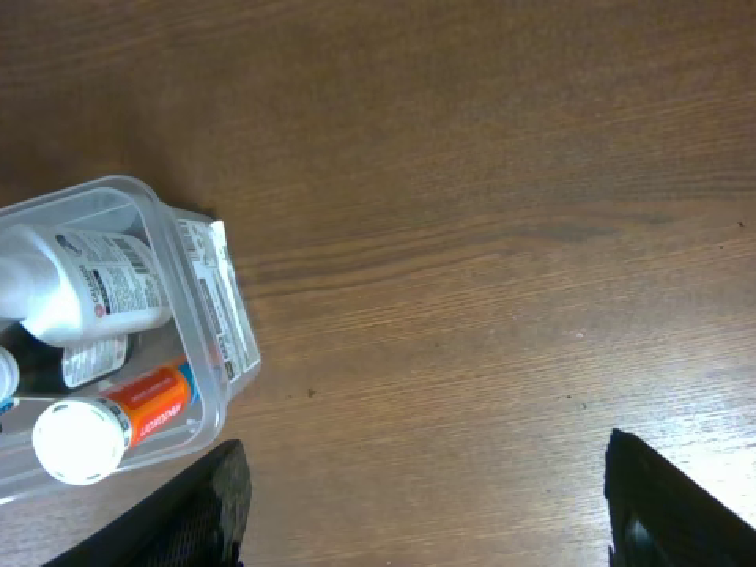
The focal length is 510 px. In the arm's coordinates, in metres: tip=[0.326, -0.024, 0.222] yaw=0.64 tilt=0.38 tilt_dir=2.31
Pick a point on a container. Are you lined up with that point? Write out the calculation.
Container: at (112, 205)
Spot straight below the gripper: (423, 317)
Gap right in the image ≈ -0.145 m
Gap up in the image ≈ 0.062 m
Image right, in the arm's axes = (cos(yaw), sin(yaw)) = (cos(0.64), sin(0.64)) = (0.802, 0.597)
Image up, in the arm's axes = (-sin(yaw), cos(yaw)) = (-0.597, 0.802)
Move = gap right × image right + gap up × image up = -0.145 × (0.802, 0.597) + 0.062 × (-0.597, 0.802) = (-0.153, -0.037) m
Target = tip + move = (0.326, -0.024) + (-0.153, -0.037) = (0.173, -0.061) m
Distance to move = √((-0.153)² + (-0.037)²) = 0.157 m
Lined up (within 0.02 m)? 0.157 ≥ 0.02, so no
